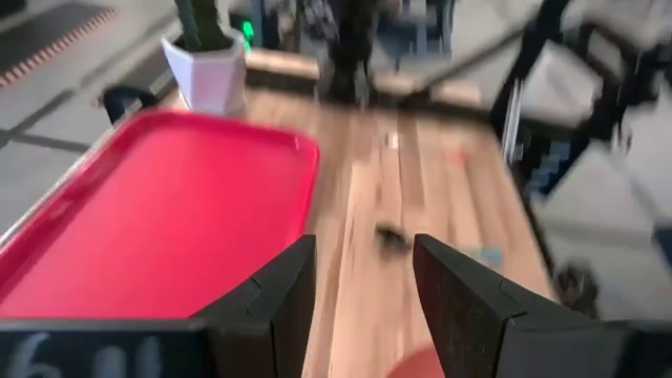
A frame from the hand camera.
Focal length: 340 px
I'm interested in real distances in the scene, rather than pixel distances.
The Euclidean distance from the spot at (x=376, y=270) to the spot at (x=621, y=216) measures 200.5 cm.
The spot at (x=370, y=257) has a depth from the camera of 50.1 cm.
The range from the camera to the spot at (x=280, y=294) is 6.7 cm.
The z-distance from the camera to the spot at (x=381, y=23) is 67.0 cm.
